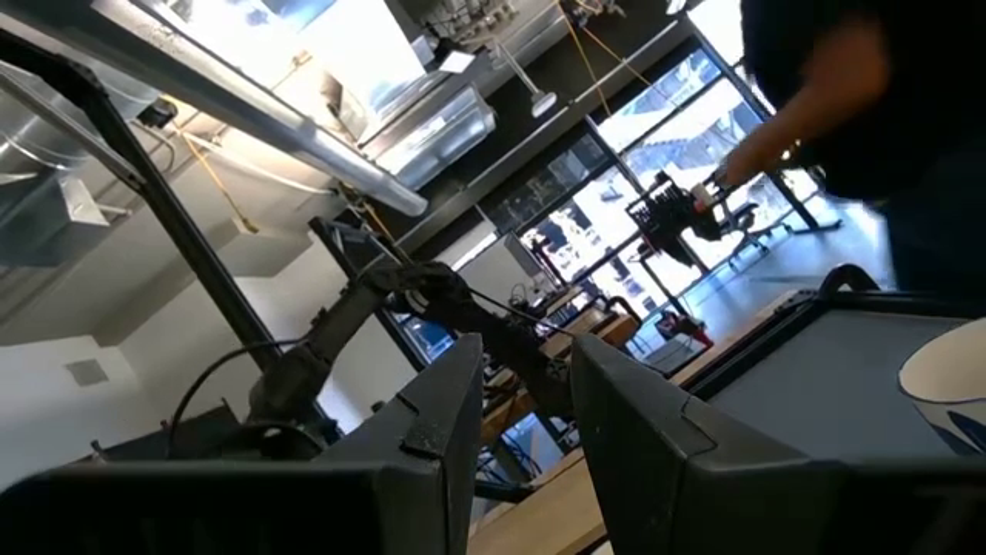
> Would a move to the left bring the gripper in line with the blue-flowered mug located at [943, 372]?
No.
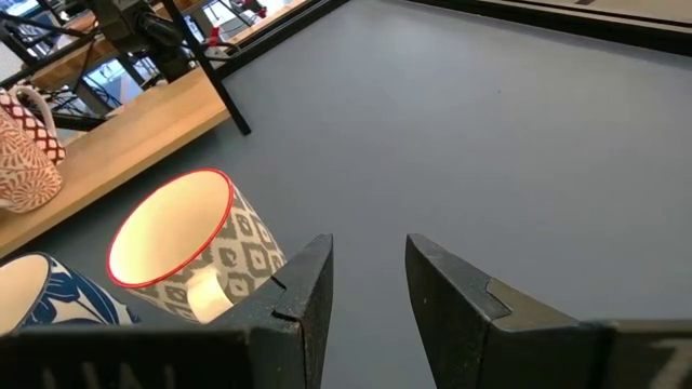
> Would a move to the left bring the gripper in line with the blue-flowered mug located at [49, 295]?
Yes.
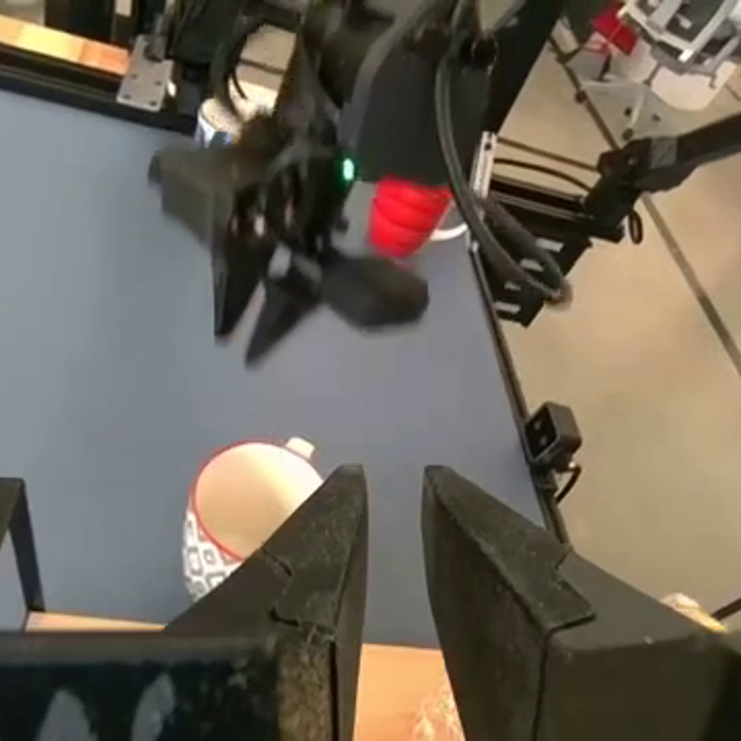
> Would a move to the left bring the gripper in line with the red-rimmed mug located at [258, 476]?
Yes.
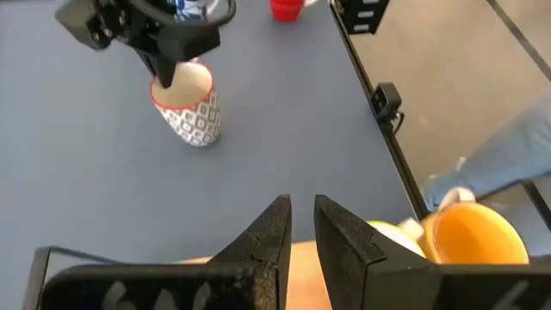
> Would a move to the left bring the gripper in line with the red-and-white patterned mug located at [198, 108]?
Yes.
